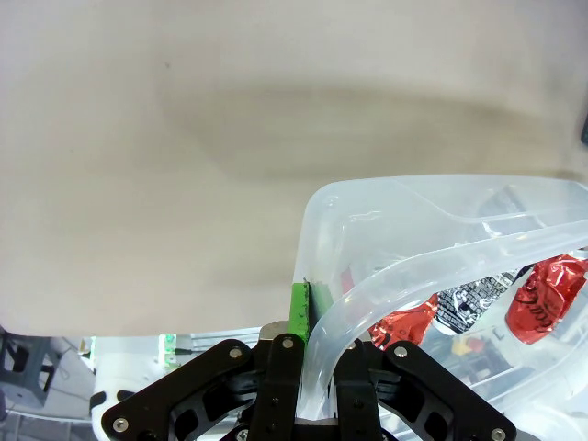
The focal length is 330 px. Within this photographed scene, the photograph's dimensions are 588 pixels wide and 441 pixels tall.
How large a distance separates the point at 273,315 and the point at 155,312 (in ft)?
0.51

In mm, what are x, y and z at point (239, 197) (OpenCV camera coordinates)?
(-53, -28, 321)

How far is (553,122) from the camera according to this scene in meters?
0.35

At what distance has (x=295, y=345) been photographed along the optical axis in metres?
0.10

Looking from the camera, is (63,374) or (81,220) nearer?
(81,220)

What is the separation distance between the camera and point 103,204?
291 millimetres

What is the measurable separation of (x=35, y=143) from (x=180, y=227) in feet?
0.57

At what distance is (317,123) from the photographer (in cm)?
29.5

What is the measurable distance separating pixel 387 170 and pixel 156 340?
0.48 meters

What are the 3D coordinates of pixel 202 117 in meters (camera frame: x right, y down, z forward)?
(-0.078, -0.093, 0.269)

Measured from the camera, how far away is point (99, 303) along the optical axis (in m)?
0.36

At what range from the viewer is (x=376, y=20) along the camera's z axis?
0.814ft

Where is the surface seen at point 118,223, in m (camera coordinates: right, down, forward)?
(-0.179, -0.002, 0.306)

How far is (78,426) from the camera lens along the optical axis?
2122mm

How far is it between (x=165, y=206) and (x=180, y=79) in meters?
0.12

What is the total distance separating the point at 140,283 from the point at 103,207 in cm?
10.6

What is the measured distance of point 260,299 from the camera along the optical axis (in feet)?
1.34

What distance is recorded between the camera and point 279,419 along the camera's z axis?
0.250 ft

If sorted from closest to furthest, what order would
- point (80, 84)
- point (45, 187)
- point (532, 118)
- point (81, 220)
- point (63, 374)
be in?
point (80, 84), point (45, 187), point (81, 220), point (532, 118), point (63, 374)

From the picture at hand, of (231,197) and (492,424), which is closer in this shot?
(492,424)

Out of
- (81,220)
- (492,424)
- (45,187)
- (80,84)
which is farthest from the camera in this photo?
(81,220)

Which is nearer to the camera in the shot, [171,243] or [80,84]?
[80,84]
